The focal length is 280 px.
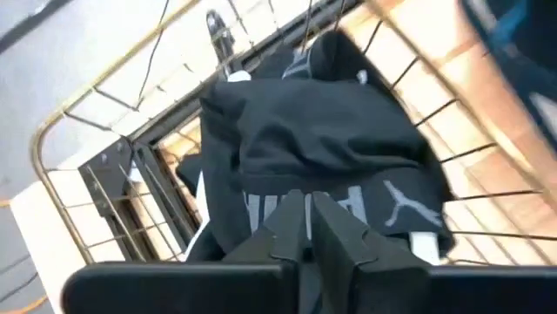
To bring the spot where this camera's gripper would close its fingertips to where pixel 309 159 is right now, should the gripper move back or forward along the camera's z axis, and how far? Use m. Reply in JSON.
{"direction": "forward", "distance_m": 0.037}

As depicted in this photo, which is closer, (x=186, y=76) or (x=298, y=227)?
(x=298, y=227)

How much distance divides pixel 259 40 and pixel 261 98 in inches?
5.62

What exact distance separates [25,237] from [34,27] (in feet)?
5.415

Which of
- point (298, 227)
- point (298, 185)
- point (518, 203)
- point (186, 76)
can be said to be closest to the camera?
point (298, 227)

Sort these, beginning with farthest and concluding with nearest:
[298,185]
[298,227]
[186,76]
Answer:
[186,76] → [298,185] → [298,227]

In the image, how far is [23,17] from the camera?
1446 mm

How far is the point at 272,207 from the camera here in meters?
0.146

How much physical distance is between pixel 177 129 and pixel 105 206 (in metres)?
0.110

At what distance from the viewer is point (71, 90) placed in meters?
1.354

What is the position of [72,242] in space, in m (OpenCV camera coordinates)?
(-0.234, 0.094, 0.313)

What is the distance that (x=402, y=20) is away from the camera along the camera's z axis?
0.272 m

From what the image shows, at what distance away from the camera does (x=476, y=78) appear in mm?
255

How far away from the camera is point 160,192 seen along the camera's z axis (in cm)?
28.7

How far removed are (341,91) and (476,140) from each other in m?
0.168

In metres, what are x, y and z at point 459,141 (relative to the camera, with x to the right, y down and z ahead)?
(0.162, -0.016, 0.253)

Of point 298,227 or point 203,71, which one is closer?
point 298,227

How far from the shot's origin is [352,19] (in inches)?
11.07

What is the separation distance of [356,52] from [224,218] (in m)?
0.125

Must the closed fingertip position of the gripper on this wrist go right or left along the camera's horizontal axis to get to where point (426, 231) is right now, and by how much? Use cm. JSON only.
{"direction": "right", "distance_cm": 6.3}

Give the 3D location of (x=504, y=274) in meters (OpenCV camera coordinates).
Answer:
(0.028, 0.014, 0.035)

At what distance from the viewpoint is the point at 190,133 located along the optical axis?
0.294 m

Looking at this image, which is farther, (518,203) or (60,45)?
(60,45)

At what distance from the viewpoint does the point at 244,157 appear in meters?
0.149

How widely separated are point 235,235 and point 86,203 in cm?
24.2

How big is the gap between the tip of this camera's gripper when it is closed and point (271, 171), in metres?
0.043

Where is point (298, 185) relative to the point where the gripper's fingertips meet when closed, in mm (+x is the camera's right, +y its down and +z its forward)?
(-1, -6, 39)
